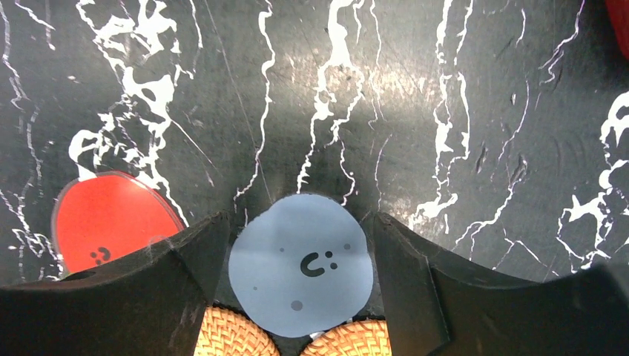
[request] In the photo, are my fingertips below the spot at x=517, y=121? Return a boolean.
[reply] true
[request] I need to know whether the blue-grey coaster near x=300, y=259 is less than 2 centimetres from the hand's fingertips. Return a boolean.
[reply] false
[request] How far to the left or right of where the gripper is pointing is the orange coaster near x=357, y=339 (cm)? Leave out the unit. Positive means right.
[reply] +3.2
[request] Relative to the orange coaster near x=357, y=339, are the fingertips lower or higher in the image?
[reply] higher
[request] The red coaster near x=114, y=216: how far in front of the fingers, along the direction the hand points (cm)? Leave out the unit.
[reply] 2.2
